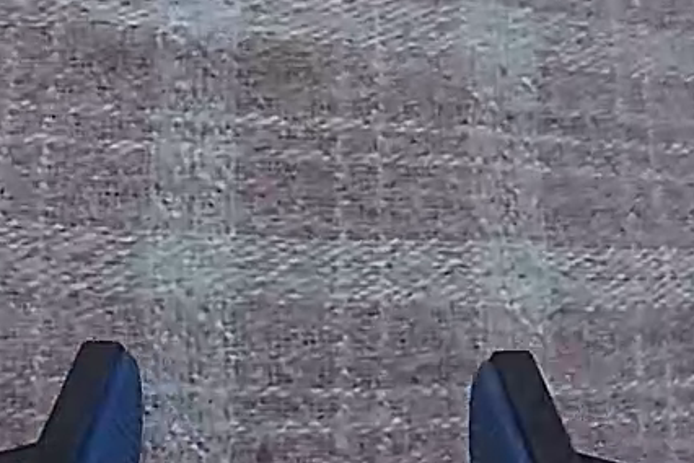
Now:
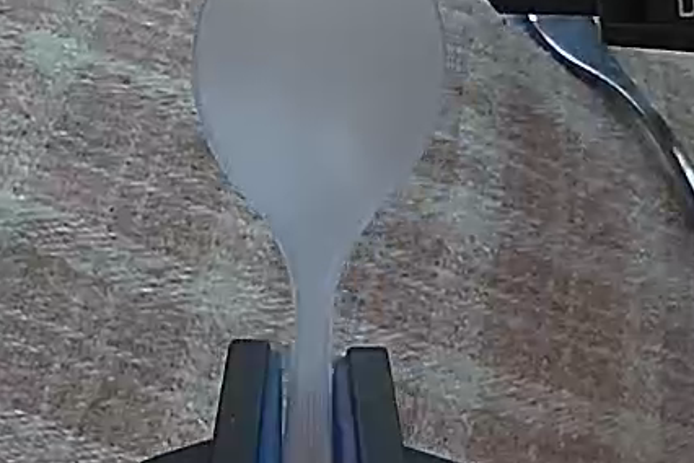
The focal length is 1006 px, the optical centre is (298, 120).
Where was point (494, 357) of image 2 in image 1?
[564, 232]
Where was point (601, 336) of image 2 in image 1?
out of view
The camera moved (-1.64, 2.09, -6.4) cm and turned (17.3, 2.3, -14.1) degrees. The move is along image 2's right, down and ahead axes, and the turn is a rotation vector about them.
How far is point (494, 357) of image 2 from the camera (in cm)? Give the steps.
Match in image 1: (564, 232)
Lens distortion: too large to triangulate
Depth ≈ 20.5 cm
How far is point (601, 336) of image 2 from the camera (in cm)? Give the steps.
Match in image 1: out of view, so can't triangulate
Depth ≈ 21.8 cm
